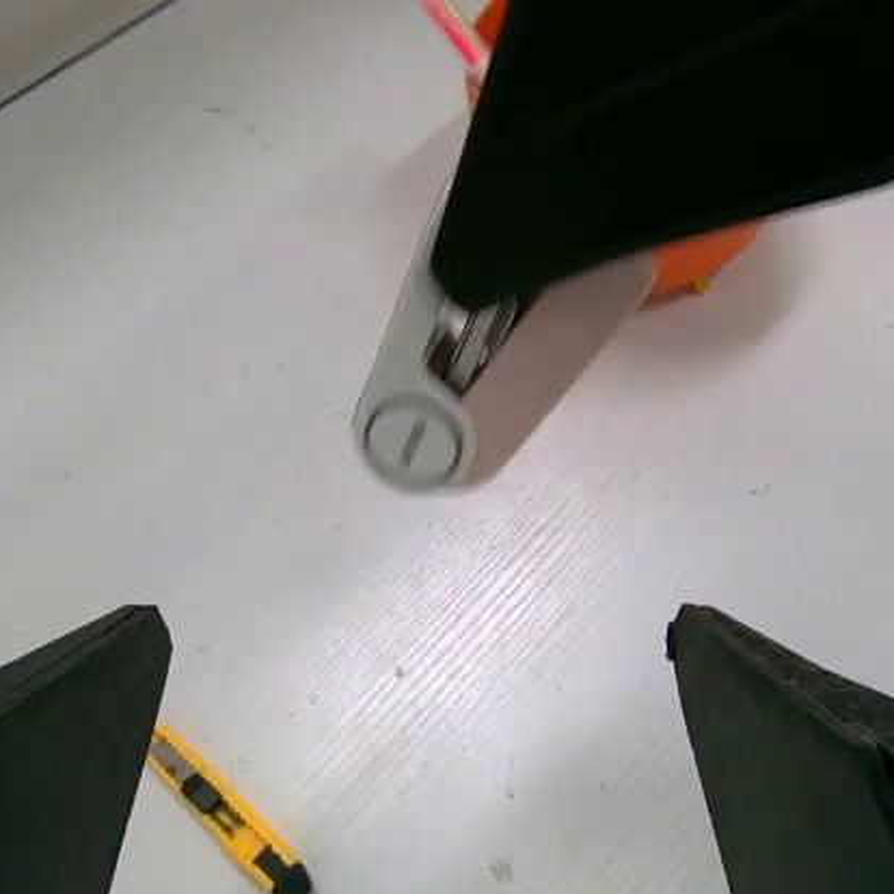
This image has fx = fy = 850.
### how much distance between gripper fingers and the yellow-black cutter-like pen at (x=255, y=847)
7.5 inches

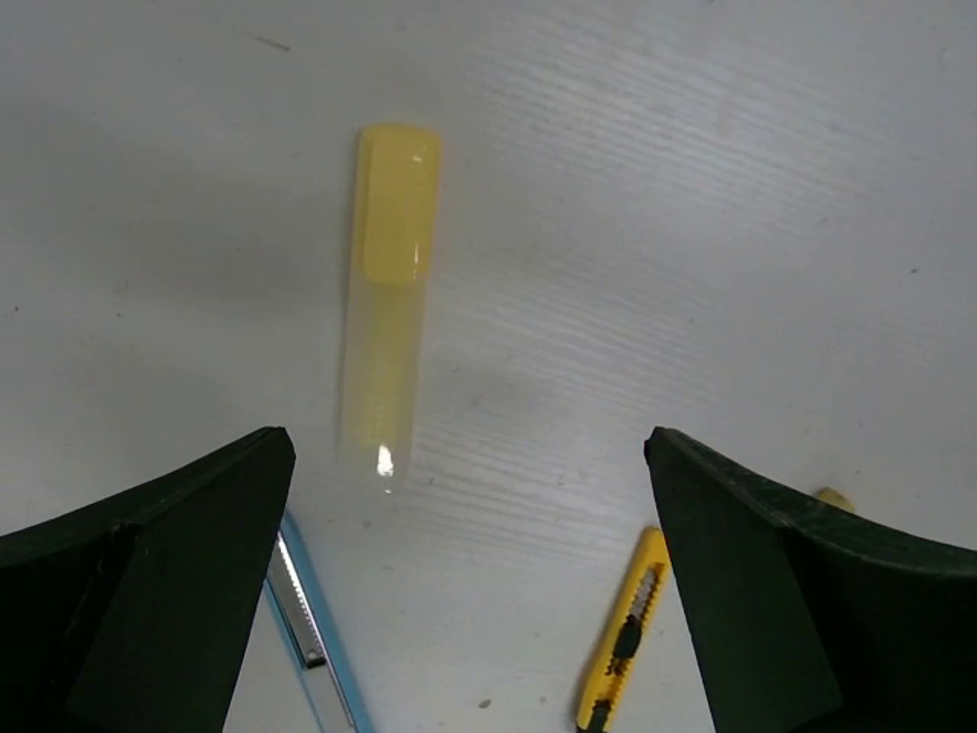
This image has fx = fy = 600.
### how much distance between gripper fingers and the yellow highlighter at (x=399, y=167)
3.2 inches

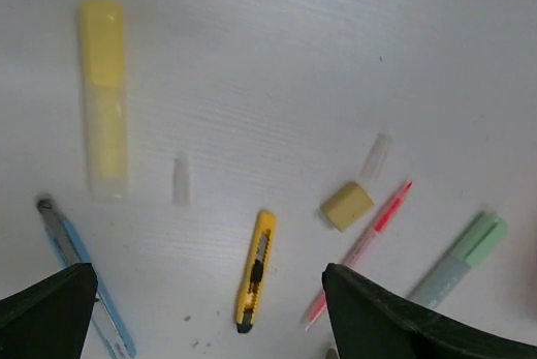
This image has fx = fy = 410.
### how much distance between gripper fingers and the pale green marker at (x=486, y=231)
11.1 inches

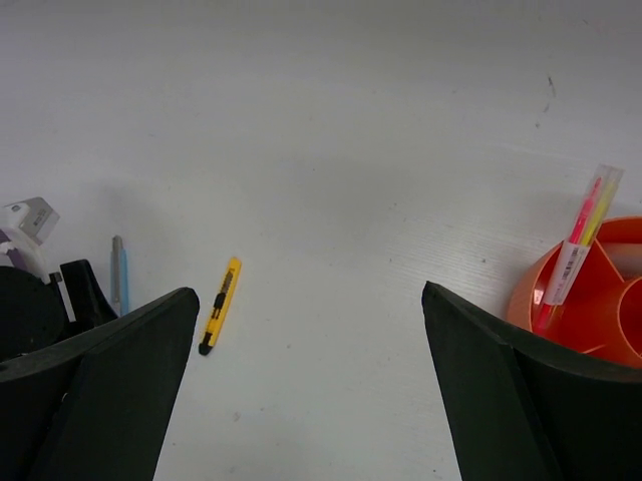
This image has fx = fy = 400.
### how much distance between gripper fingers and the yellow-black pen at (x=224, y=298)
10.9 inches

